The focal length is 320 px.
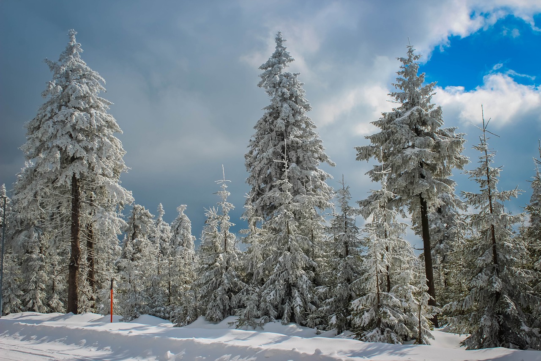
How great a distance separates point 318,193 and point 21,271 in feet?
89.1

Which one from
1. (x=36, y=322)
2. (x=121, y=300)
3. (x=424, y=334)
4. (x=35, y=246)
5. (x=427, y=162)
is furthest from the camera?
(x=35, y=246)

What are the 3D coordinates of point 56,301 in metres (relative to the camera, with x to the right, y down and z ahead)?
(-19.03, 10.73, 28.72)

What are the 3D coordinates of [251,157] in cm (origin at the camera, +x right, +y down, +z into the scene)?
(-128, -152, 2147)

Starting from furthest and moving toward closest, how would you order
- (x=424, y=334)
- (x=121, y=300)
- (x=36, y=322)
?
(x=121, y=300) > (x=36, y=322) > (x=424, y=334)

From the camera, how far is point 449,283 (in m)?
17.8

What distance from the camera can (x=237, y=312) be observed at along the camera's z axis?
1271 centimetres

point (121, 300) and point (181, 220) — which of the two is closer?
point (121, 300)

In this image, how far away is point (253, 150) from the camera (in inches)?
854

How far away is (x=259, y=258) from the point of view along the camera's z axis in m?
14.0

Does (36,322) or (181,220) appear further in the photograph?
(181,220)

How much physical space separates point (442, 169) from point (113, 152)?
17033 millimetres

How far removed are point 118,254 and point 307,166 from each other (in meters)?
25.5

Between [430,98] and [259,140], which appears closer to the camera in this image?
[430,98]

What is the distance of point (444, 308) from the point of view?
10781 millimetres

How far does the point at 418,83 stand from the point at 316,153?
737 cm

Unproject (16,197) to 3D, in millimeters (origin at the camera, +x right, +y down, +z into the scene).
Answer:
(-13738, 938, 17453)

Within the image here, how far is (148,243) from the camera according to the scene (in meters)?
25.9

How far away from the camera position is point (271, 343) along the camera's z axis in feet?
26.0

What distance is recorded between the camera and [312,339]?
26.8 feet

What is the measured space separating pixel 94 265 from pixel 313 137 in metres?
18.5

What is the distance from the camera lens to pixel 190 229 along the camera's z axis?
132 ft

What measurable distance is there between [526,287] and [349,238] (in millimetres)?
5465
